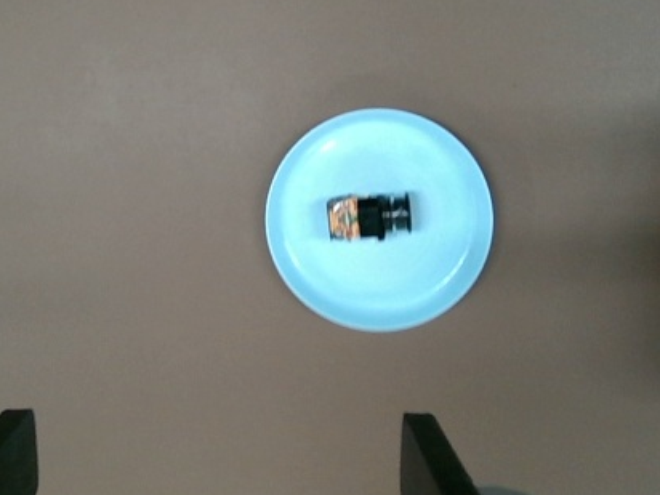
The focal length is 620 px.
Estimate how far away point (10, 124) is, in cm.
59.3
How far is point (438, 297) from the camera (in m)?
0.519
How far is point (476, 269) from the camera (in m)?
0.507
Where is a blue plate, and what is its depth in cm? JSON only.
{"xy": [375, 285], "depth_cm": 53.4}
